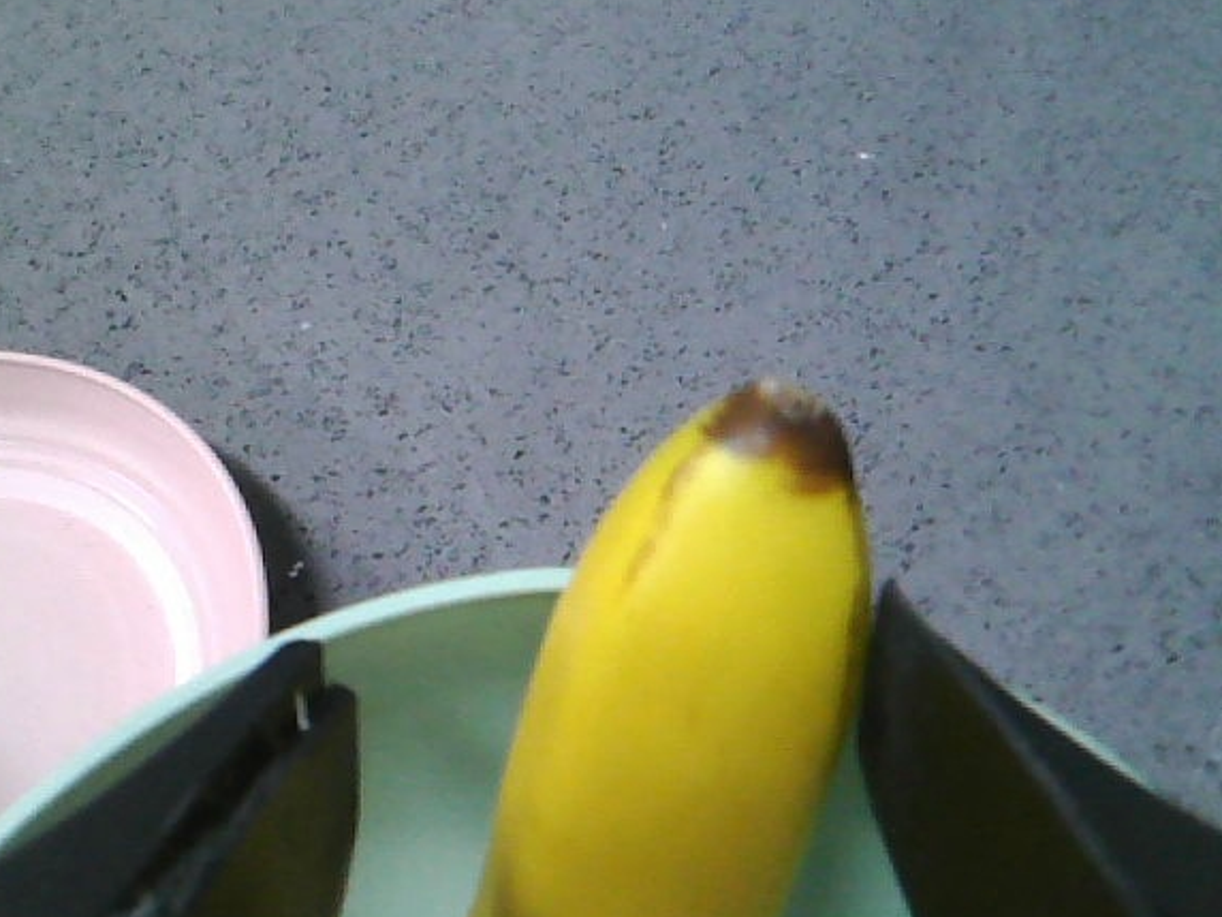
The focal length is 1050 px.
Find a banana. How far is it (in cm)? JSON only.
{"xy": [699, 667], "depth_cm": 10.6}
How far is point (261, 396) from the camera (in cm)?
30.3
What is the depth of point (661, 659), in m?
0.11
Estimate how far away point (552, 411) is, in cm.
29.6
